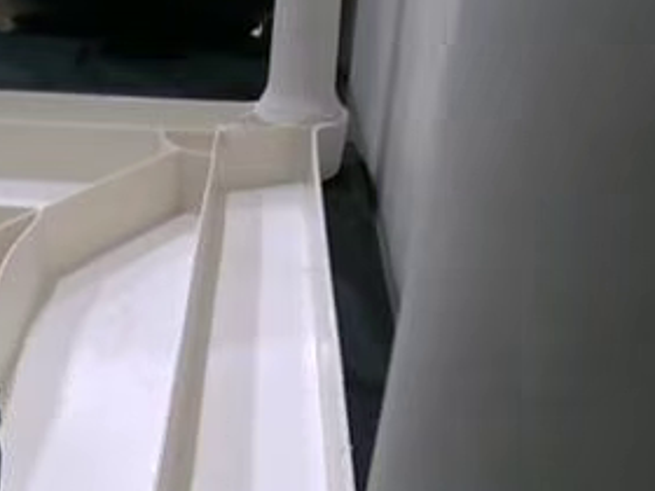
[request] Estimate the distance from the camera to the spot at (331, 92). Report lengths in centimetres. Format: JSON
[reply] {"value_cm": 41.4}
[request] Estimate the distance from the camera to the spot at (593, 452). Report lengths in centimetres. Format: JSON
[reply] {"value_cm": 7.3}
[request] Estimate the distance from the camera to the spot at (576, 368). Report lengths in centimetres. Format: JSON
[reply] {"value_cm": 7.2}
[request] Estimate the distance from the camera to the spot at (270, 400). Report lengths in centimetres. Format: JSON
[reply] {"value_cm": 26.6}
[request] Estimate the distance from the camera to the spot at (24, 391). Report lengths in centimetres. Format: JSON
[reply] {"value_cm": 26.0}
